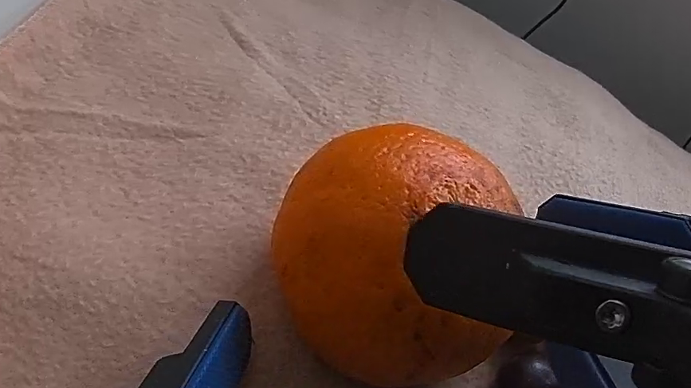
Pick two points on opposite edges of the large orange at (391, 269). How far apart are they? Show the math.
True span ≈ 6.8 cm
Edge pixels: (379, 386), (407, 124)
Span in the image = √((407 - 379)² + (386 - 124)²) = 263 px
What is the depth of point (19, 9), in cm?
13.3
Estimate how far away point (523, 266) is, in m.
0.074
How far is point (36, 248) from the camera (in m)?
0.105
